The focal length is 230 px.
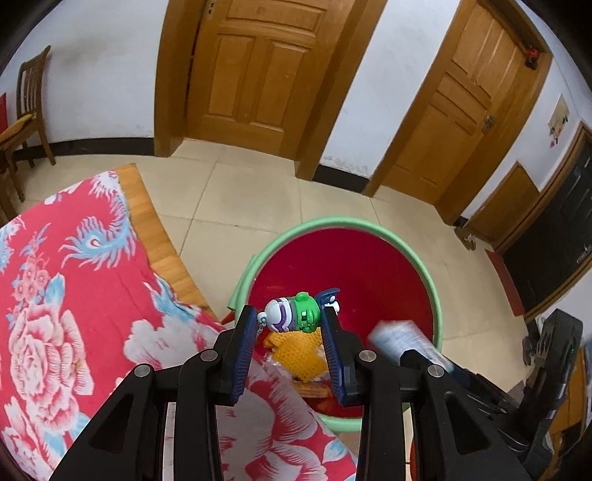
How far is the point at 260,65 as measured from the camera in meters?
0.958

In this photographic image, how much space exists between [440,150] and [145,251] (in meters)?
1.873

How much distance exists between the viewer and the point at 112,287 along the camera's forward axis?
0.482 feet

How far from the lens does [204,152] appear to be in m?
1.250

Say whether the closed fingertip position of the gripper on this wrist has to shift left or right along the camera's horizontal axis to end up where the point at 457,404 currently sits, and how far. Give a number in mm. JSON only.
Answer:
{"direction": "right", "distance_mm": 55}

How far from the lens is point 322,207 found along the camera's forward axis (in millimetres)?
1222

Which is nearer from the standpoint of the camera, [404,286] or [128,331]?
[128,331]

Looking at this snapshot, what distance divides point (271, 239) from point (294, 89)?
0.899 metres

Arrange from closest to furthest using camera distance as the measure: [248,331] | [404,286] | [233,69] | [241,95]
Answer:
[248,331] → [404,286] → [233,69] → [241,95]

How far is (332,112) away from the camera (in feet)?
3.253

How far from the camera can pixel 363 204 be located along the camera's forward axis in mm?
1359

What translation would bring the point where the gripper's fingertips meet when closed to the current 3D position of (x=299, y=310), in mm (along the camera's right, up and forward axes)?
(5, 3, -6)

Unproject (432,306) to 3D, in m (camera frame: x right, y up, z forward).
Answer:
(0.178, -0.067, 0.243)

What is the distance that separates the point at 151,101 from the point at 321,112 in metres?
0.933

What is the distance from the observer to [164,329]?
0.143 meters

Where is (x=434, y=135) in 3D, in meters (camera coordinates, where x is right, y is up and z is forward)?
(1.026, 0.845, 1.242)

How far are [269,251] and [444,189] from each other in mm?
1994

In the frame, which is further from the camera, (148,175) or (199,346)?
(148,175)

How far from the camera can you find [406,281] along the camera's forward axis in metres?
0.289

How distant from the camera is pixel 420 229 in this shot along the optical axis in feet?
4.642

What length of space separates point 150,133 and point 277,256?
129.7cm

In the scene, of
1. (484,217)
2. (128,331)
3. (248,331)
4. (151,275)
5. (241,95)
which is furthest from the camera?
(484,217)

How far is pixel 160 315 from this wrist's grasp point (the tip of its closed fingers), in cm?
10.0

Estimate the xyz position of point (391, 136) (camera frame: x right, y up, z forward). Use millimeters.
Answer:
(576, 670, 1095)

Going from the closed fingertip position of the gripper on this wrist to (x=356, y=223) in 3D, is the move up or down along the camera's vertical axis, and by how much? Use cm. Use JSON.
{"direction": "up", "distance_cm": 7.4}

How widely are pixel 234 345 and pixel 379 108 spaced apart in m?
1.289

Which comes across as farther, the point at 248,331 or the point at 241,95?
the point at 241,95
